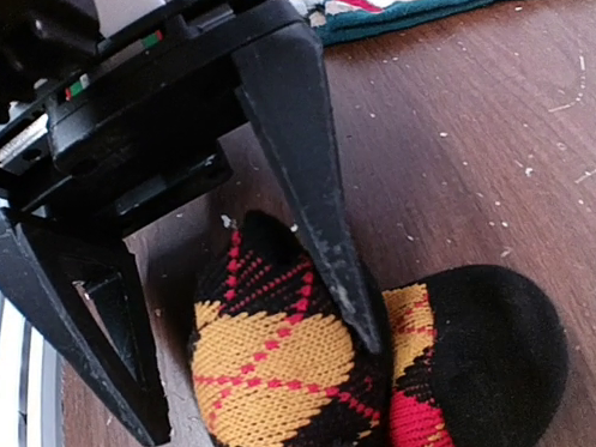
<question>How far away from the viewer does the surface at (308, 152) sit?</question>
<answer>~3.5 inches</answer>
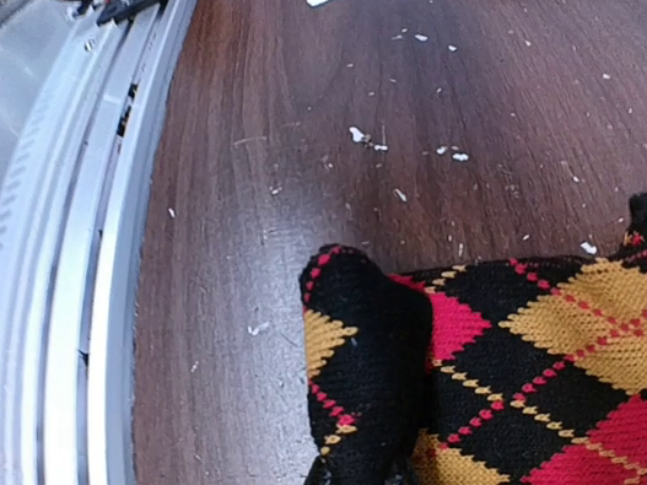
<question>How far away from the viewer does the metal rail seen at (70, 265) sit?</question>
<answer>~6.6 inches</answer>
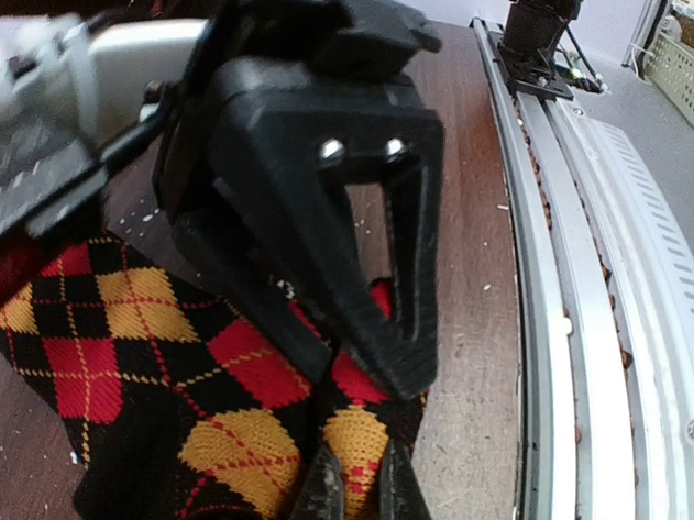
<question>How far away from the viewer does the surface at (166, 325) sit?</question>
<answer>~4.9 inches</answer>
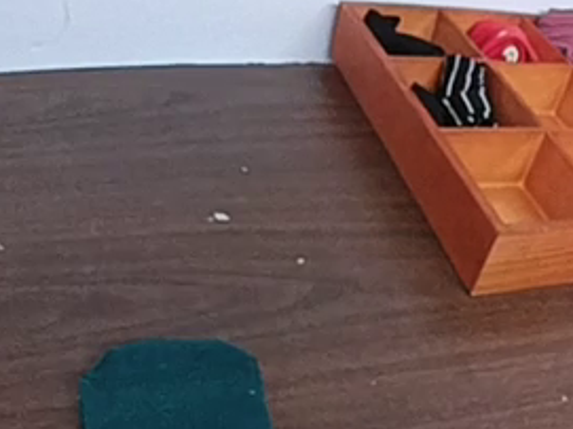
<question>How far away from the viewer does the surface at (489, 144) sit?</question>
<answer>~17.3 inches</answer>
